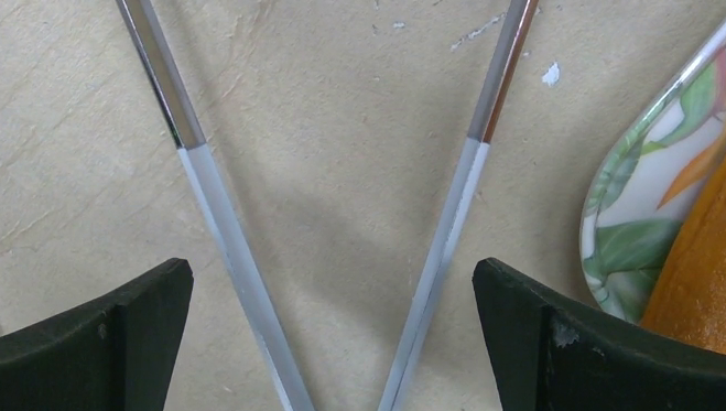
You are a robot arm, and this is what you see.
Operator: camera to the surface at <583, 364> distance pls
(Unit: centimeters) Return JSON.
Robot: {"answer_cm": 8.7}
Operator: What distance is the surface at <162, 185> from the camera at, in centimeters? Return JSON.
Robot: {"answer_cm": 17.4}
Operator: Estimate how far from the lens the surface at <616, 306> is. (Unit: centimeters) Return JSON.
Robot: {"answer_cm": 15.6}
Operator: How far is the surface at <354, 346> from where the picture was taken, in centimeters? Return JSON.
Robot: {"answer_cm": 18.2}
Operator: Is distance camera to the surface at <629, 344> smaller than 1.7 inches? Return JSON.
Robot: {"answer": false}
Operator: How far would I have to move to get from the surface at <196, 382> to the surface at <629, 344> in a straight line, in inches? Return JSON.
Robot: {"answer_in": 6.4}
